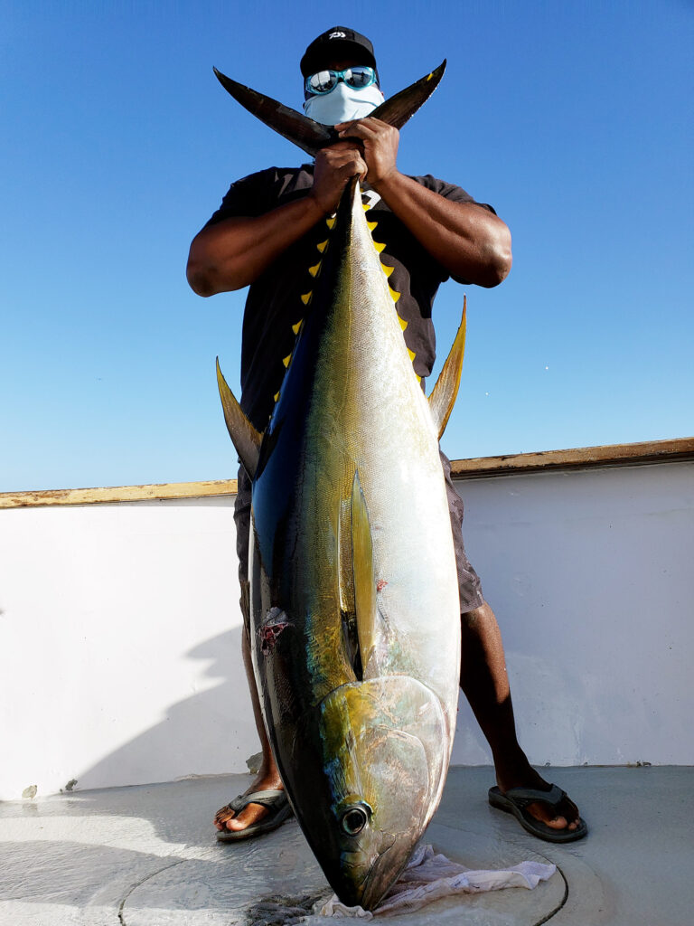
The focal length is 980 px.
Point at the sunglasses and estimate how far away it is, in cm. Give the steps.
Pixel: (336, 76)
Endpoints: (304, 84), (375, 74)
Size in the image = √((375 - 304)² + (84 - 74)²) = 72 px
True size ≈ 15.9 cm
Distance from the camera = focal length × true size / size in the image = 980 × 15.9 / 72 = 216.4 cm
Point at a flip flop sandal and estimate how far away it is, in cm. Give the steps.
Pixel: (527, 818)
Endpoints: (490, 788), (584, 836)
Size in the image = √((584 - 490)² + (836 - 788)²) = 106 px
True size ≈ 21.3 cm
Distance from the camera = focal length × true size / size in the image = 980 × 21.3 / 106 = 196.9 cm
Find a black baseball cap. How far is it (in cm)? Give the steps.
Pixel: (337, 48)
Endpoints: (301, 60), (370, 42)
Size in the image = √((370 - 301)² + (60 - 42)²) = 71 px
True size ≈ 15.9 cm
Distance from the camera = focal length × true size / size in the image = 980 × 15.9 / 71 = 219.5 cm
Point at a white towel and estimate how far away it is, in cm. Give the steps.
Pixel: (439, 884)
Endpoints: (314, 909), (554, 865)
Size in the image = √((554 - 314)² + (909 - 865)²) = 244 px
True size ≈ 42.1 cm
Distance from the camera = focal length × true size / size in the image = 980 × 42.1 / 244 = 169.1 cm
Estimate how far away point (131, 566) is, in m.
2.818
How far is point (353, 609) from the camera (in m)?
1.508
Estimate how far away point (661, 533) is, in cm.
249.6
